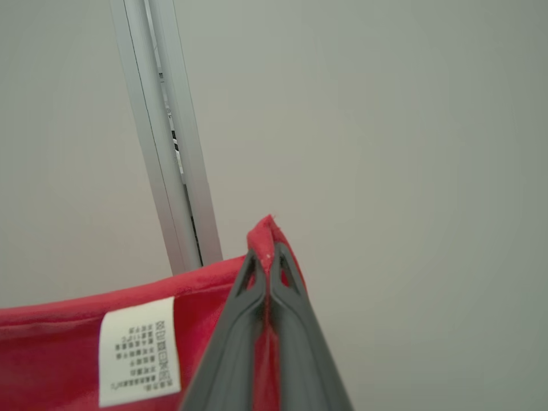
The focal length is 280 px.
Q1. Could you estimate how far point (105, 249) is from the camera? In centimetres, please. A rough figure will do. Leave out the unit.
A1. 36

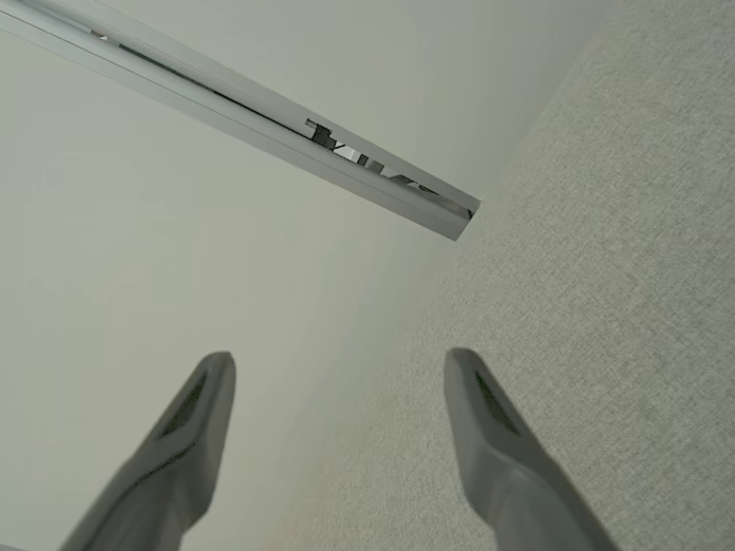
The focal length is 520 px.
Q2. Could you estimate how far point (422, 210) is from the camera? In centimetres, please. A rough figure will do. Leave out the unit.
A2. 73

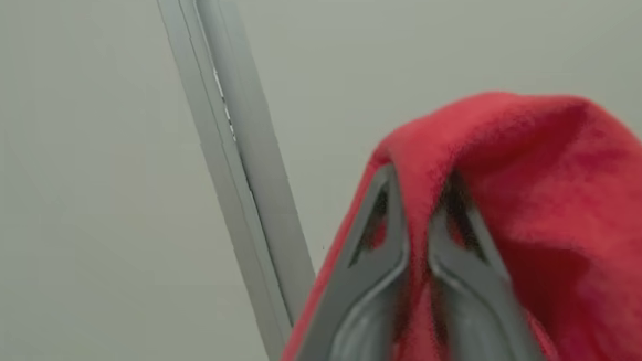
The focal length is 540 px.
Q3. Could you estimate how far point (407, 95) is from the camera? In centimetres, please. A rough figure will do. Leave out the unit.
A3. 60

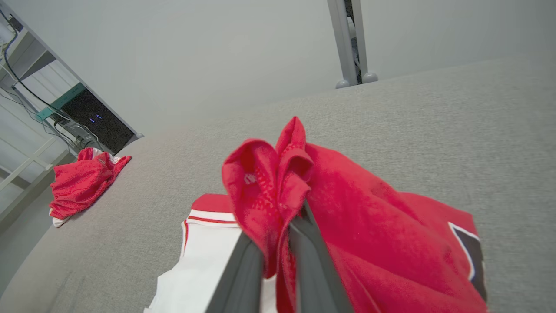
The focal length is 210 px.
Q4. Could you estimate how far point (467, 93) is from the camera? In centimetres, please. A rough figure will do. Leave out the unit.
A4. 23

